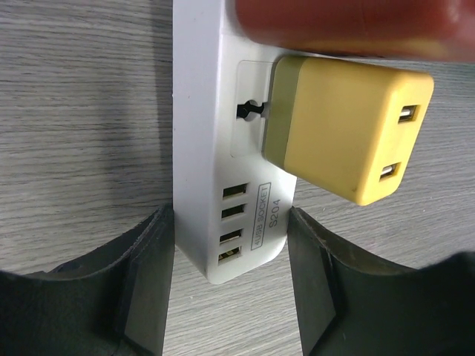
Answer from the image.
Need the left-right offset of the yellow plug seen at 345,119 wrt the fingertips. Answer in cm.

Right by 3.4 cm.

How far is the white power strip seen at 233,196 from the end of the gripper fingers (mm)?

Around 36 mm.

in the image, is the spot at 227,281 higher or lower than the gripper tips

Lower.

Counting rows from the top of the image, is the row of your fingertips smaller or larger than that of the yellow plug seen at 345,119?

Larger.

